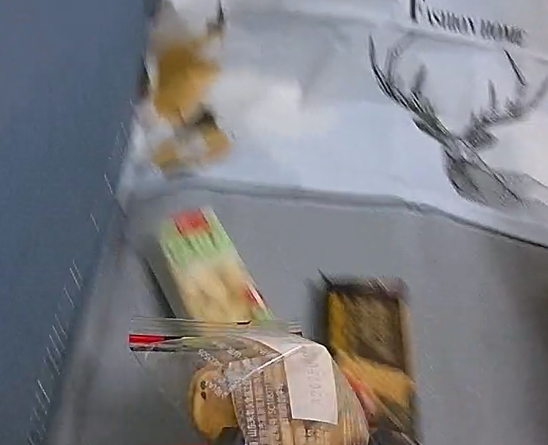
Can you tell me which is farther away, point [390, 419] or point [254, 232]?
point [254, 232]

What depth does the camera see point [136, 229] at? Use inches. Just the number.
14.1

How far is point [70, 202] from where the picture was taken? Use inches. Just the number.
9.6

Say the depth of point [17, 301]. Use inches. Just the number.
7.1

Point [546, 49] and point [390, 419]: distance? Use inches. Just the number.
16.2

